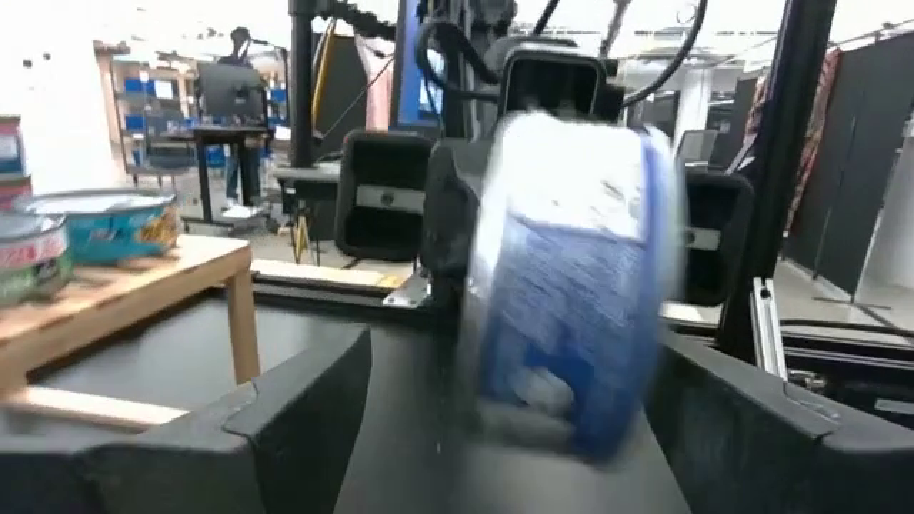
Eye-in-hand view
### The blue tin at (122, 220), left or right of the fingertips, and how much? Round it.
left: 22 cm

